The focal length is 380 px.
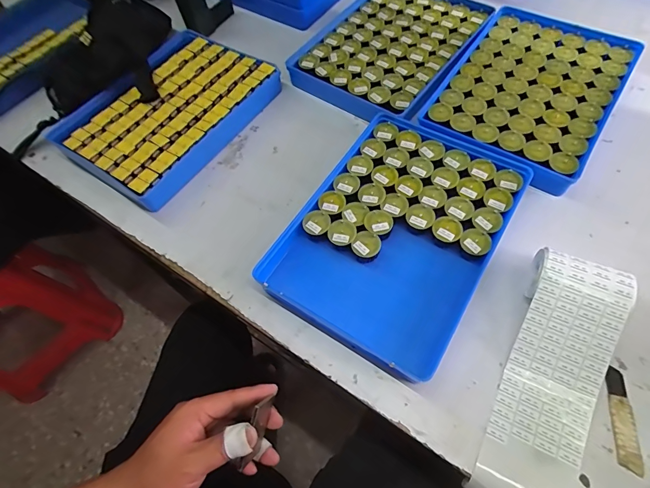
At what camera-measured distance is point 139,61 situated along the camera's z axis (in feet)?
2.090

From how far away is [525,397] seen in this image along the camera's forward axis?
397 mm

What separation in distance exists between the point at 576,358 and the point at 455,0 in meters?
0.631

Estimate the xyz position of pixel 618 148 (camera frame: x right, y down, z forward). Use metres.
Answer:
(0.422, -0.137, 0.547)

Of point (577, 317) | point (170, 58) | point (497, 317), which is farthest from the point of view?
point (170, 58)

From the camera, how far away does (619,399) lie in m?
0.390

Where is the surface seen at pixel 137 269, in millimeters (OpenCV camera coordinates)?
(-775, 106, 1570)

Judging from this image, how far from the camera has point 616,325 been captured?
38.9 cm

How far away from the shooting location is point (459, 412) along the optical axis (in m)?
0.395

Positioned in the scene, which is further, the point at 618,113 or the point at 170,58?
the point at 170,58

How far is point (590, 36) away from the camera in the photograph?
61.9 centimetres

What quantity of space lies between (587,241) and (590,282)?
0.355ft

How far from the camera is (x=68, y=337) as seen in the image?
46.94 inches

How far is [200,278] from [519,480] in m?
0.413

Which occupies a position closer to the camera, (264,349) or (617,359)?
(617,359)

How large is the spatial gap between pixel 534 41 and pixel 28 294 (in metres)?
1.297

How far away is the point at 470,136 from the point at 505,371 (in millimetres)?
322

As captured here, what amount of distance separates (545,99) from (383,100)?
23.8 centimetres

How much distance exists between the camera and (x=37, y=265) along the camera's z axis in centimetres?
133.1

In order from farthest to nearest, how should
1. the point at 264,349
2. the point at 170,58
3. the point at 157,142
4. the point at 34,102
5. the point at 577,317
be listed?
1. the point at 264,349
2. the point at 34,102
3. the point at 170,58
4. the point at 157,142
5. the point at 577,317

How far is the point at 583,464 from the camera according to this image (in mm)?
367

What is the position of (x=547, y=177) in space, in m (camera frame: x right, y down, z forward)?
(0.294, -0.088, 0.501)

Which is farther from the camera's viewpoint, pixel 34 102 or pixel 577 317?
pixel 34 102
